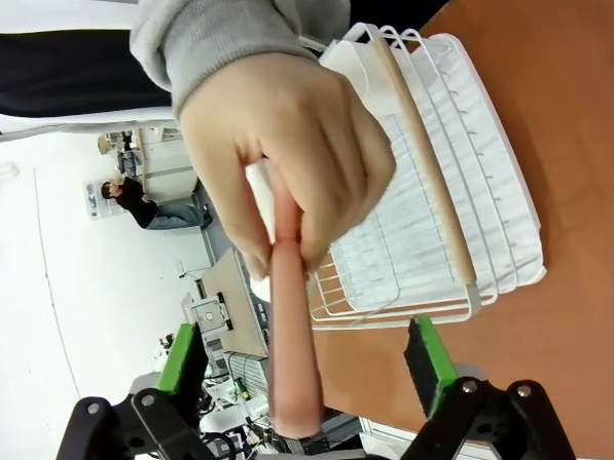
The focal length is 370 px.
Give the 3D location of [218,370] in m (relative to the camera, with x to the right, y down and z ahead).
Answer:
(-0.875, 1.379, 3.432)

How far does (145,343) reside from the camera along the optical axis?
4.560 m

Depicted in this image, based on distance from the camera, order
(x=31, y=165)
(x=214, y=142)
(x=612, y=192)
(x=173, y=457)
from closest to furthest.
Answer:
1. (x=173, y=457)
2. (x=214, y=142)
3. (x=612, y=192)
4. (x=31, y=165)

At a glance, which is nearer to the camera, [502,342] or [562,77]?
[562,77]

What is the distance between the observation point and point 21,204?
4.201 meters

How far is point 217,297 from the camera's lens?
2.294 metres

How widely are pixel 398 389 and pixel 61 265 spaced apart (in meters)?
5.092

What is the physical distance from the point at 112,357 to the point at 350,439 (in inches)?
146.19

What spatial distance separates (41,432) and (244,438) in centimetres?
361.1

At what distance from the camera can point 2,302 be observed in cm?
379.8

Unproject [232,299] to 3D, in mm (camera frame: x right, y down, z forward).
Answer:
(-426, 397, 2090)

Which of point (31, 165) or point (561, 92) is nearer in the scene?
point (561, 92)

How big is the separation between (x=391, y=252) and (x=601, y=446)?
0.437m

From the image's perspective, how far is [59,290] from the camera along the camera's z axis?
4.221m

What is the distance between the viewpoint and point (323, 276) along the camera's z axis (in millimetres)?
818

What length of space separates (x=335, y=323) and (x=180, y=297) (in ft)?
14.970

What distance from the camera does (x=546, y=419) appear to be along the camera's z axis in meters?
0.075

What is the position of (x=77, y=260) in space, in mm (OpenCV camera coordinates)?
(-3139, 402, 4430)

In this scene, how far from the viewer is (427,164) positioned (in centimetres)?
30.4

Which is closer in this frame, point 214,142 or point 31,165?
point 214,142

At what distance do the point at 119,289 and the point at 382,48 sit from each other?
5.114 meters

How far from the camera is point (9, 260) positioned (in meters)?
3.975

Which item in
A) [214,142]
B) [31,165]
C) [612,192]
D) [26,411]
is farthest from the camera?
[31,165]
